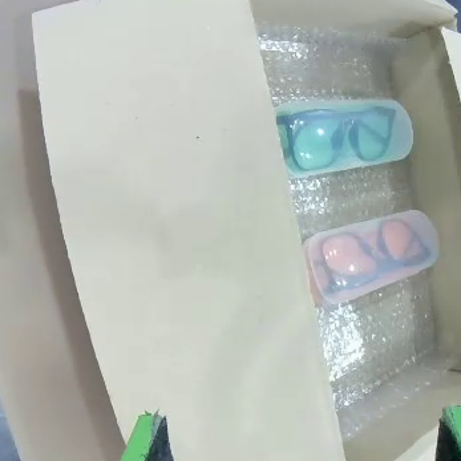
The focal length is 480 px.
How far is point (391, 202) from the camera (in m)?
0.470
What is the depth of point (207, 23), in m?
0.249
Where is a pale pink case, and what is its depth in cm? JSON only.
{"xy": [371, 257], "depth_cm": 40.0}
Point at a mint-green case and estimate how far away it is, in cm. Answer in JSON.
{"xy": [344, 137], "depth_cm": 37.3}
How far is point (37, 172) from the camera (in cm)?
27.1
